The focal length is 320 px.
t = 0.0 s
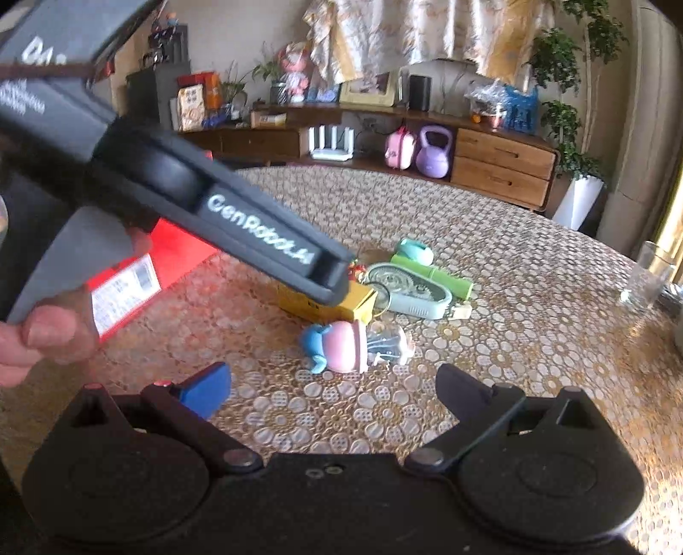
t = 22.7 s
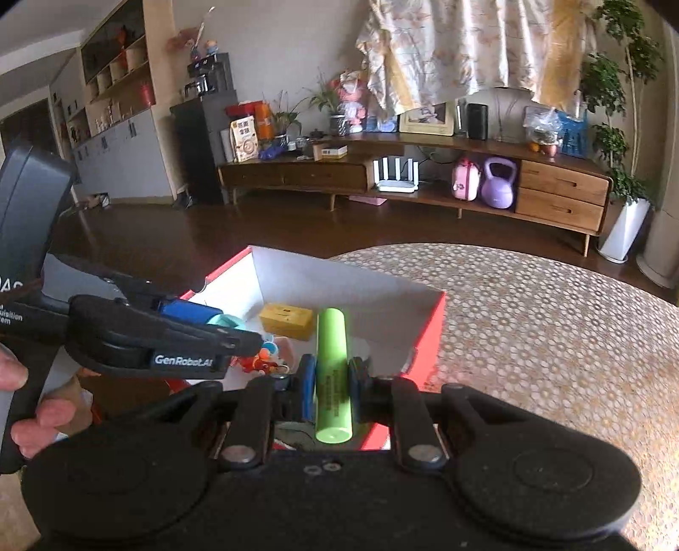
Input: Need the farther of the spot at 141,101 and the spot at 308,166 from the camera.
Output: The spot at 141,101
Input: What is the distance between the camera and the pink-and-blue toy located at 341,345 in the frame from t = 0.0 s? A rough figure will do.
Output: Roughly 8 in
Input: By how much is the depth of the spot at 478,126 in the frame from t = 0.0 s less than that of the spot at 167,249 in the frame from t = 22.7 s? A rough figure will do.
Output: 23 in
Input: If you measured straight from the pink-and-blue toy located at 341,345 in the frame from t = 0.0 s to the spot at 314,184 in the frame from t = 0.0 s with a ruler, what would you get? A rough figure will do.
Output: Roughly 14 in
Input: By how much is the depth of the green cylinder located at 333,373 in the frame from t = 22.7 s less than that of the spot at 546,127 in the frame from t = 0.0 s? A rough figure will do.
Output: 45 in
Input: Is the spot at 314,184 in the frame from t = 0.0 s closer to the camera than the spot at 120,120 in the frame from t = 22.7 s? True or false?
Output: True
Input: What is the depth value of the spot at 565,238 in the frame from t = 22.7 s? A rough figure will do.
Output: Roughly 57 in
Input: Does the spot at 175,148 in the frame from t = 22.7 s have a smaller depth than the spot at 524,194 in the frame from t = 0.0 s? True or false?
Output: False
